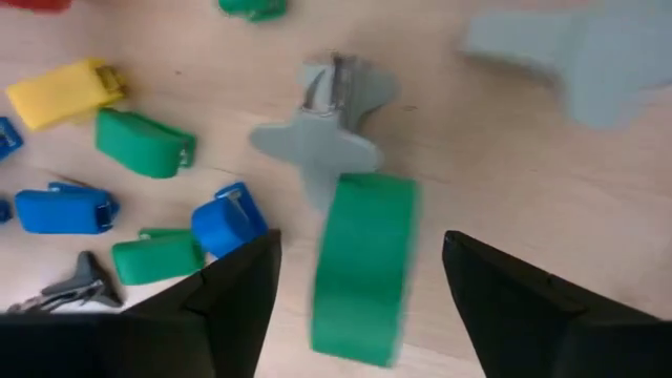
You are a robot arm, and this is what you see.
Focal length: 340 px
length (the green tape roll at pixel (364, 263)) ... 2.2 inches
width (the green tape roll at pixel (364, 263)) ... 0.9 inches
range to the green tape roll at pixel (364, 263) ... 3.6 inches
